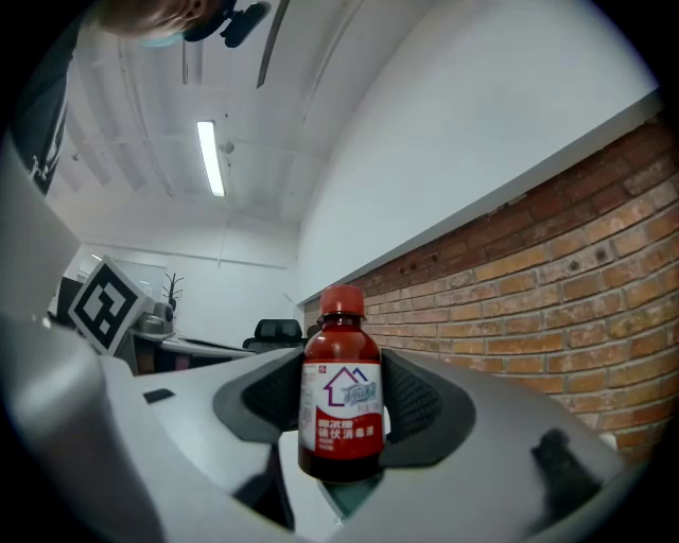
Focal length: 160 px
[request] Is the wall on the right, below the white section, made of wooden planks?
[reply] No, that part of the wall is made of bricks, not wooden planks.
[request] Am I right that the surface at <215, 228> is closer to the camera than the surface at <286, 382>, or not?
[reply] no
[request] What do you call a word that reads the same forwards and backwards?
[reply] A palindrome
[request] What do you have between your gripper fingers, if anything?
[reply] I'm holding a small reddish-brown bottle with a red cap and a red and white label.
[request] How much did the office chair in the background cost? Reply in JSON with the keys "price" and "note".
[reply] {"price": null, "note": "The price of the chair can't be told from the photo."}
